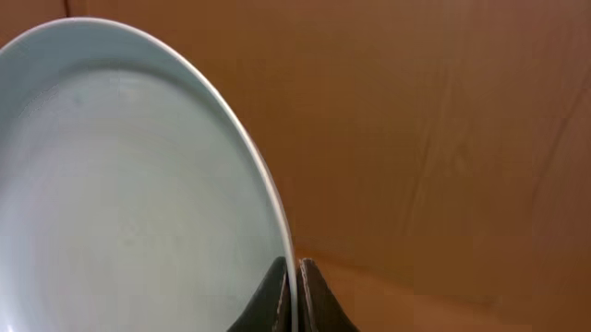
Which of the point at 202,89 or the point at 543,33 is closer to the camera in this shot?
the point at 202,89

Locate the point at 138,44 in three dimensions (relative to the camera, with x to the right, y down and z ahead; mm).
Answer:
(-57, -44, 110)

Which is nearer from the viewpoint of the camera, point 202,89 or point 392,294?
point 202,89

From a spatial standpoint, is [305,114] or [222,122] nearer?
[222,122]

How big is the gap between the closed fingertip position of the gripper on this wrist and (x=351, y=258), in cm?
46.1

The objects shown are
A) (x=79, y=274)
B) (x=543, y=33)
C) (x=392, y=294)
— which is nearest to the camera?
(x=79, y=274)

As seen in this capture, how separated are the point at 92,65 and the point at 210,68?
1.326 ft

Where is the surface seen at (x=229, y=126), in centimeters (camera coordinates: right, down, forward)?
(-2.2, -1.3, 10.6)

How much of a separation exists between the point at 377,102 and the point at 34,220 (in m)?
0.392

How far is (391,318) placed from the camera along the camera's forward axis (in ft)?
1.371

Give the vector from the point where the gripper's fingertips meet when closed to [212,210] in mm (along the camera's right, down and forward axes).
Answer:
(-29, -18, 14)

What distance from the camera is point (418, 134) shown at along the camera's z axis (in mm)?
420

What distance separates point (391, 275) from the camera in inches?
19.72

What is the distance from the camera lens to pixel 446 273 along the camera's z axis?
47.4cm

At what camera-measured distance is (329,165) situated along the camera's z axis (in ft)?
1.585

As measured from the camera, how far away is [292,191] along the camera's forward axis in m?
0.523

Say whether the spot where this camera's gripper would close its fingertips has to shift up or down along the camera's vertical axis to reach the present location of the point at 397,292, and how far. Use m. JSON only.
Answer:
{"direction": "down", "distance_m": 0.164}

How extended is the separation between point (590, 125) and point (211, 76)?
52.4 cm

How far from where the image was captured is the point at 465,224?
0.439 m

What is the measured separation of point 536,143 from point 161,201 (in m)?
0.447

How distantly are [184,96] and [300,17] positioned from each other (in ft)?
1.199

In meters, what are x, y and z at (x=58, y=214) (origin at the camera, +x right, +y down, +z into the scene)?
(-0.105, 0.022, 0.133)

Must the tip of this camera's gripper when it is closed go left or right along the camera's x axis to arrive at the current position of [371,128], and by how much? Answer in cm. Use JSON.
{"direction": "right", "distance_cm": 11.6}

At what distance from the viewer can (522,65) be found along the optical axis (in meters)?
0.354

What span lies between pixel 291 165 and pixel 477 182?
0.277m

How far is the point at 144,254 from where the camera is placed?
0.396ft

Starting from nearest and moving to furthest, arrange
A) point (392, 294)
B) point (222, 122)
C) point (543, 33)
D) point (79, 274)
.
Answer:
point (222, 122)
point (79, 274)
point (543, 33)
point (392, 294)
